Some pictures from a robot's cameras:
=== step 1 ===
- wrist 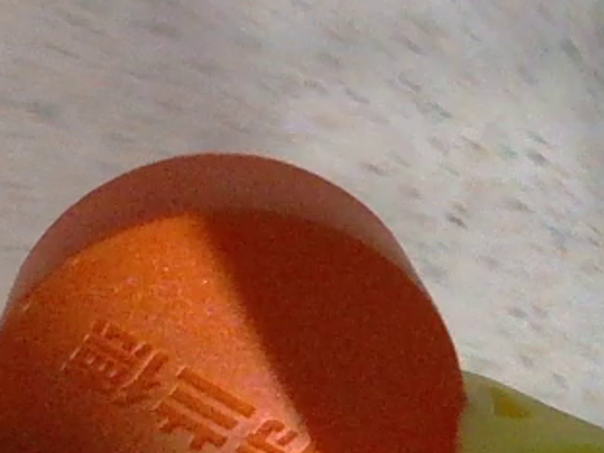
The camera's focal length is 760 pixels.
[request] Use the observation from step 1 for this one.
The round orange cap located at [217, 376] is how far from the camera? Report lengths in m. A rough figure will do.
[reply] 0.07
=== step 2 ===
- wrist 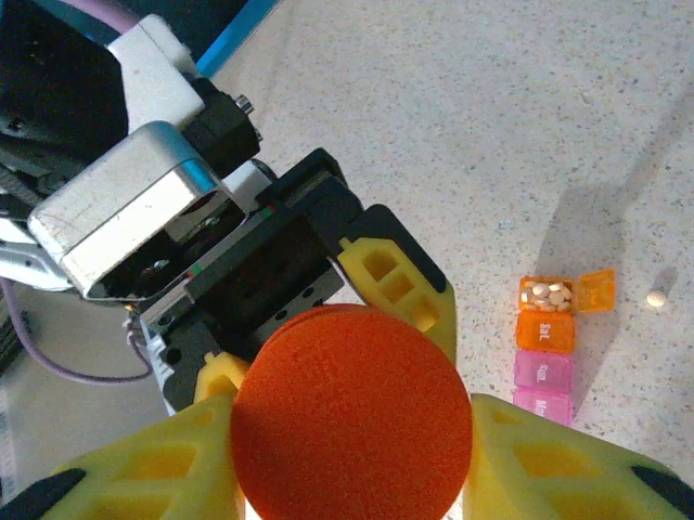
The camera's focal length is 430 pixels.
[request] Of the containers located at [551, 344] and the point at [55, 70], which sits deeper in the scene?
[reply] containers located at [551, 344]
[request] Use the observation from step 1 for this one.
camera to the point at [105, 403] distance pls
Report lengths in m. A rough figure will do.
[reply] 0.07
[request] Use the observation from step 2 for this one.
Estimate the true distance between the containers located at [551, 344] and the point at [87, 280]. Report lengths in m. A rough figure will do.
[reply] 0.31
